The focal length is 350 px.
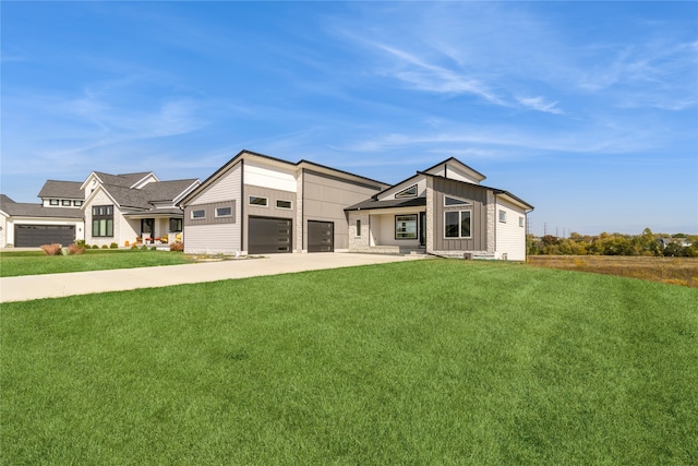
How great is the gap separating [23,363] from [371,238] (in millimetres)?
22270

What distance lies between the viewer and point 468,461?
2.82m

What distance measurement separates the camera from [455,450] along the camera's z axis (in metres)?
2.94

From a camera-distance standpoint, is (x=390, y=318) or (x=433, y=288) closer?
(x=390, y=318)

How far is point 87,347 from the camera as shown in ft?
15.8

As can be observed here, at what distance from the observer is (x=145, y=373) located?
13.6ft

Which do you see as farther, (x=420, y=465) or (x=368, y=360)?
(x=368, y=360)

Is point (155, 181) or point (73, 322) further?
point (155, 181)

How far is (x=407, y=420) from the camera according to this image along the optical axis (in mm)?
3309

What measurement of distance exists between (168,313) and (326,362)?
333 centimetres

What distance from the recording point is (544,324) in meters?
5.84

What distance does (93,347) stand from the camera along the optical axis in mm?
4816

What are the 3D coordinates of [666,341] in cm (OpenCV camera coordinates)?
(481, 163, 536)

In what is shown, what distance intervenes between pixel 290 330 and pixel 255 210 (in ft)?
56.7

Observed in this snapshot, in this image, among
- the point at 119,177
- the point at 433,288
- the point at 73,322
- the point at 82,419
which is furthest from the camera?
the point at 119,177

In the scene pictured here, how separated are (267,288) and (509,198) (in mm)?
17071

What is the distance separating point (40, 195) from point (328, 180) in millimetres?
38828

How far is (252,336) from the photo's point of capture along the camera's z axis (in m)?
5.16

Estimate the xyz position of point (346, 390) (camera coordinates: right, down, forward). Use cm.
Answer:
(-3, 169, 380)

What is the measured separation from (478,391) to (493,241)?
52.0 ft

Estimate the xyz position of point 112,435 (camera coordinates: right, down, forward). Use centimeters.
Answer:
(-207, 178, 310)

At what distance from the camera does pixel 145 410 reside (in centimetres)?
346

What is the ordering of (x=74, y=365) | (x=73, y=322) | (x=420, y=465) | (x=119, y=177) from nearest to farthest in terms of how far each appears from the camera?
1. (x=420, y=465)
2. (x=74, y=365)
3. (x=73, y=322)
4. (x=119, y=177)
